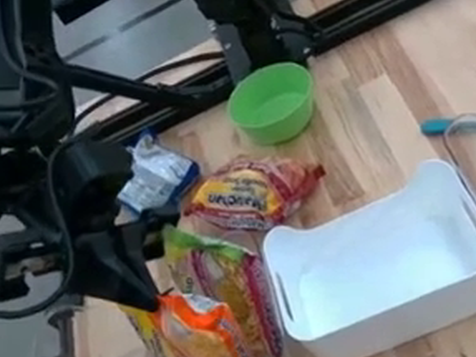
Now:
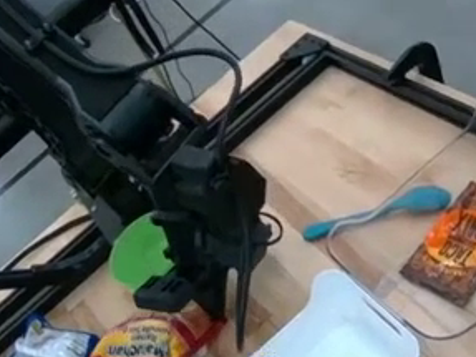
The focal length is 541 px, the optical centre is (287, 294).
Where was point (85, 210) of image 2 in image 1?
[219, 46]
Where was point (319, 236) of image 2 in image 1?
[436, 132]
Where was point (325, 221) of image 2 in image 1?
[448, 118]
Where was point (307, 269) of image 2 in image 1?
[414, 156]
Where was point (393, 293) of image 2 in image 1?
out of view
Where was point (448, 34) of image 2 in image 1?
out of view
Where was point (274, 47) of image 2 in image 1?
out of view
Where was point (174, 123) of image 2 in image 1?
out of view
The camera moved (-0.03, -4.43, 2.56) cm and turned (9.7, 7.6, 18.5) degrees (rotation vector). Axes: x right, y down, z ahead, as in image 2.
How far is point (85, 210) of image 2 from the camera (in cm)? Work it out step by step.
Match in image 1: (219, 46)
Lens distortion: small
Without the rotation = (219, 46) rotated by (-9.7, -7.6, -18.5) degrees = (91, 186)
Disparity in y = 186 - 210 = -24 px
Pixels from centre = 186 - 294 = -108 px
Depth = (focal length * move down - pixels from centre * move ahead) / disparity = (541 * (-4.43) - (-108) * 2.56) / (-24) = (-2396.63 - (-276.48)) / (-24) = -2120.15 / (-24) = 88.3 cm
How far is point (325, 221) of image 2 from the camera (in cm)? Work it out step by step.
Match in image 1: (448, 118)
Lens distortion: small
Without the rotation = (448, 118) rotated by (-9.7, -7.6, -18.5) degrees = (323, 189)
Disparity in y = 189 - 221 = -32 px
Pixels from centre = 189 - 294 = -105 px
Depth = (focal length * move down - pixels from centre * move ahead) / disparity = (541 * (-4.43) - (-105) * 2.56) / (-32) = (-2396.63 - (-268.8)) / (-32) = -2127.83 / (-32) = 66.5 cm
